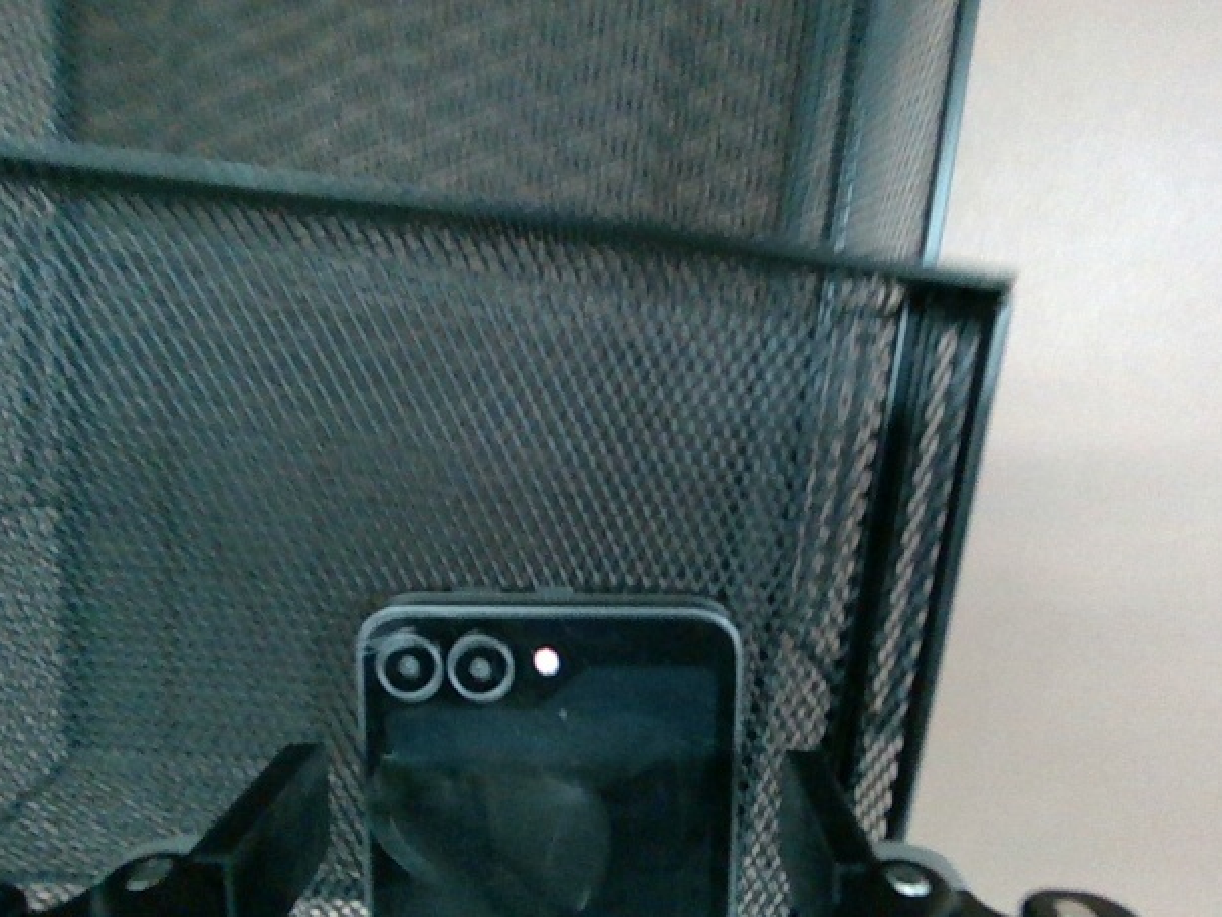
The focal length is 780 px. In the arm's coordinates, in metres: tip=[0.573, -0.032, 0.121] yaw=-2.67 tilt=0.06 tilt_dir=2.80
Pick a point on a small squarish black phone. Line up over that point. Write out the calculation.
Small squarish black phone: pixel (549, 785)
Where the gripper would land: (561, 768)
Gap right in the image ~ -0.002 m
Gap up in the image ~ 0.007 m, after correcting for the viewing angle (in raw pixels, the point is below the landing spot)
Image right, in the arm's axes = (cos(yaw), sin(yaw)) = (cos(-2.67), sin(-2.67)) = (-0.891, -0.454)
Image up, in the arm's axes = (-sin(yaw), cos(yaw)) = (0.454, -0.891)
Move = gap right * image right + gap up * image up = -0.002 * (-0.891, -0.454) + 0.007 * (0.454, -0.891) = (0.005, -0.005) m
Target = tip + move = (0.573, -0.032) + (0.005, -0.005) = (0.578, -0.037) m
Distance to move = sqrt(0.005**2 + (-0.005)**2) = 0.007 m
Lined up before moving (within 0.02 m)? 0.007 < 0.02, so yes
